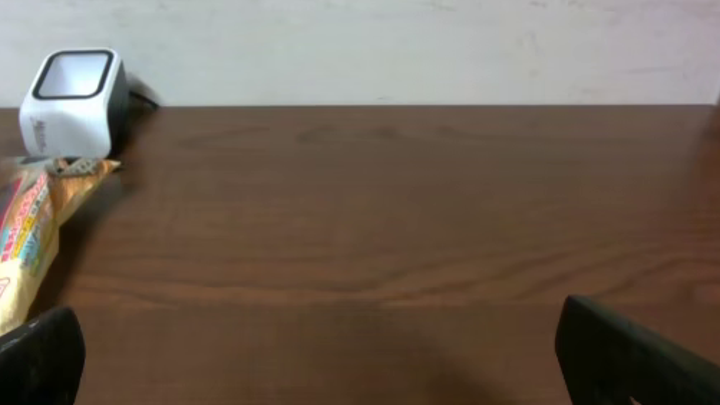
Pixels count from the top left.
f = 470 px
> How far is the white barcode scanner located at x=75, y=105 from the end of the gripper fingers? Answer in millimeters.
445 mm
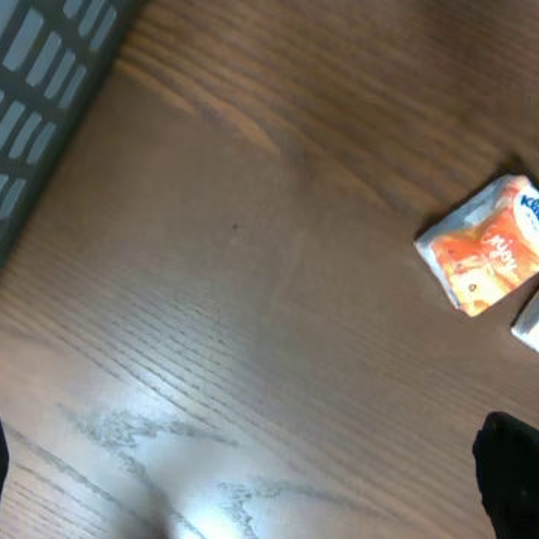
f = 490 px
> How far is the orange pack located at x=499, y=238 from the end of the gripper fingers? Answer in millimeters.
239 mm
